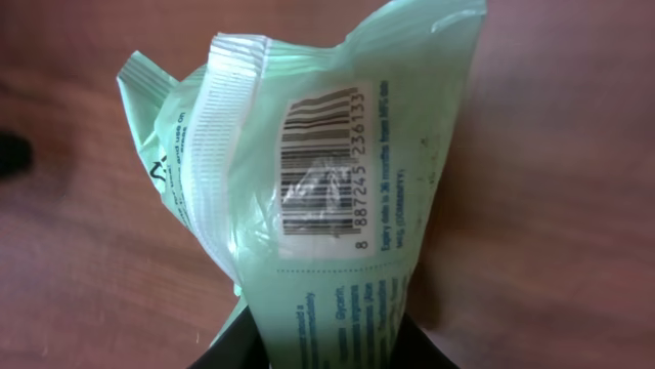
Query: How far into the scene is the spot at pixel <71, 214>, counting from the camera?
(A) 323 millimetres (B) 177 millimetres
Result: B
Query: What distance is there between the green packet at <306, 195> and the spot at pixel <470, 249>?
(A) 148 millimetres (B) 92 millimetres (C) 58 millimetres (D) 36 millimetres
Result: B
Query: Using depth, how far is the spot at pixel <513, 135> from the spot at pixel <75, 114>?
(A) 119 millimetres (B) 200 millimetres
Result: B
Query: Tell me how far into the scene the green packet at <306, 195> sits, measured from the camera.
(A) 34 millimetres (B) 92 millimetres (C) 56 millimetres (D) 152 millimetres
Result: C
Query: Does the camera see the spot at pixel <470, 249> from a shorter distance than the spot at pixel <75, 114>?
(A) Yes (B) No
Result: A
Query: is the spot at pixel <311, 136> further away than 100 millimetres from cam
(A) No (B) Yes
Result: A
